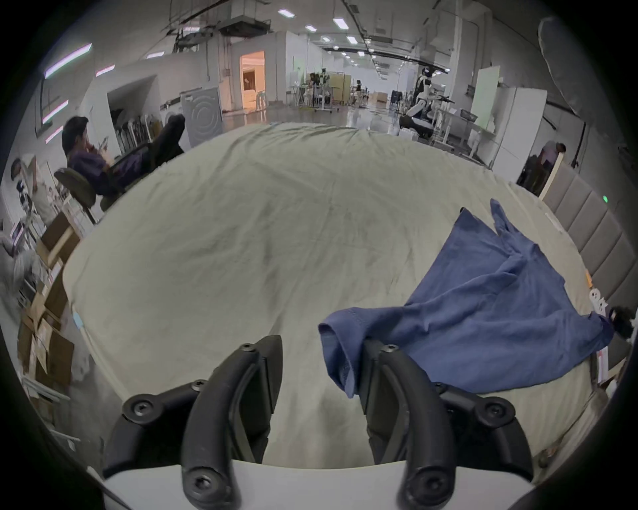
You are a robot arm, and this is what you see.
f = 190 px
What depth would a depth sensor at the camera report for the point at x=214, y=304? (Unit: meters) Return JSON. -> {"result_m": 0.192}
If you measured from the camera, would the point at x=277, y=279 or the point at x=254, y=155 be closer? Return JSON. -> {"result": "point at x=277, y=279"}
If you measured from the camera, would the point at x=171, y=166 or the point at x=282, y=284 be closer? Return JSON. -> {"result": "point at x=282, y=284"}
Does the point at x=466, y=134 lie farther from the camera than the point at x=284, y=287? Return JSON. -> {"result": true}
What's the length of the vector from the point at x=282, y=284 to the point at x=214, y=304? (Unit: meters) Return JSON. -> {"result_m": 0.085}
